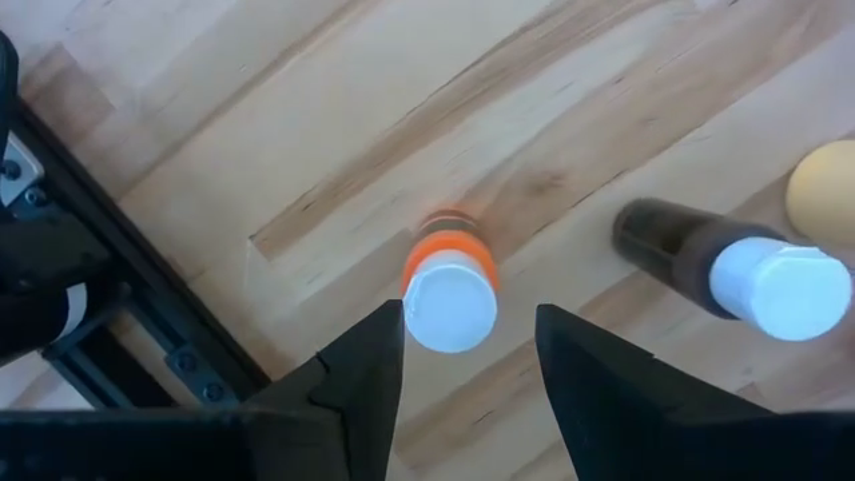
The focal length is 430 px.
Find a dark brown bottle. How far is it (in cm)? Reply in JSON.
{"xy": [672, 238], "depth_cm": 16.0}
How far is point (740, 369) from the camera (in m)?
0.231
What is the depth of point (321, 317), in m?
0.232
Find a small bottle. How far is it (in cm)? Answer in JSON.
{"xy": [764, 281], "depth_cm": 12.0}
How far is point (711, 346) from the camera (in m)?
0.228
